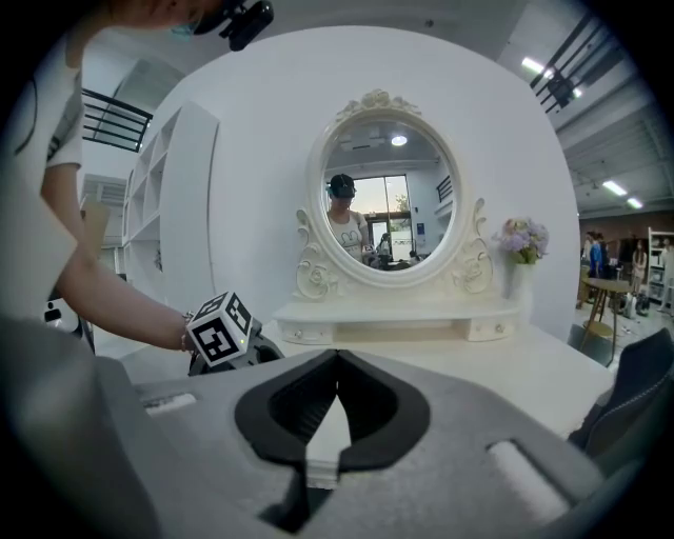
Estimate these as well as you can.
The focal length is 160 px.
Judging by depth only, is the spot at pixel (x=379, y=126) nearer to the viewer than the spot at pixel (x=235, y=176)? (Y/N)
Y.
How far is the spot at pixel (x=441, y=271) from me, looking through this camera? Reply in plain English.
The spot at pixel (x=441, y=271) has a depth from the camera of 0.443 meters.
Quick one: depth of the spot at pixel (x=286, y=215)? Reply in plain English.
The spot at pixel (x=286, y=215) lies at roughly 0.568 meters from the camera.
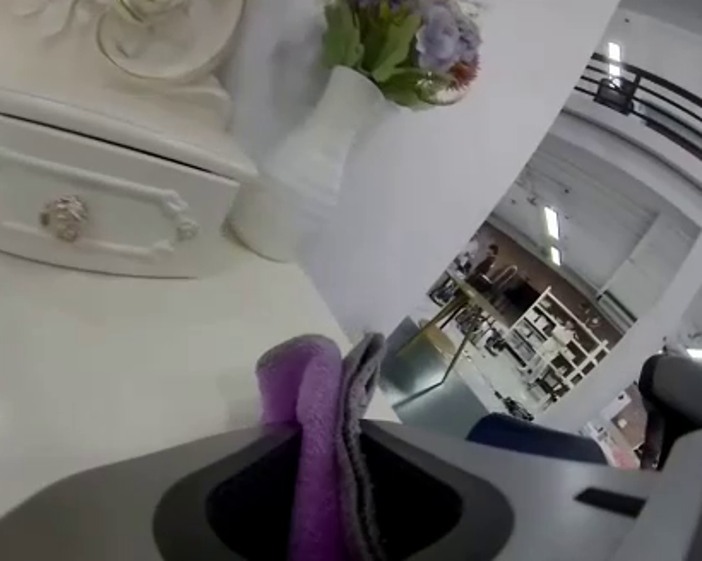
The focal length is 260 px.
Judging by depth only, is the spot at pixel (x=120, y=125) nearer to the viewer than the spot at pixel (x=387, y=382)? (Y/N)
Y.
How far is the spot at pixel (x=177, y=188) from me, looking through this camera? Reply in plain English.
The spot at pixel (x=177, y=188) has a depth from the camera of 0.123 meters.
Quick one: depth of the spot at pixel (x=483, y=72)? Reply in plain English.
The spot at pixel (x=483, y=72) lies at roughly 0.370 meters from the camera.
